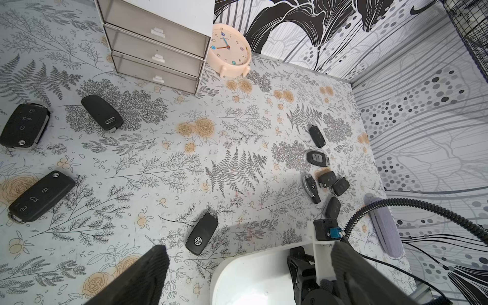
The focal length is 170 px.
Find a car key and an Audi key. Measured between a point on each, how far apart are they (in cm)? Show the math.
Car key: pixel (200, 235), depth ~ 30.2 cm
Audi key: pixel (105, 116), depth ~ 28.9 cm
Difference in the image plane ~ 25.0 cm
Depth difference = 30.2 - 28.9 = 1.3 cm
Distance = sqrt(difference in the image plane**2 + depth difference**2) = sqrt(25.0**2 + 1.3**2) = 25.0 cm
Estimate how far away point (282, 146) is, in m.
0.465
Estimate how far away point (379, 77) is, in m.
0.692
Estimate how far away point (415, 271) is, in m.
0.596
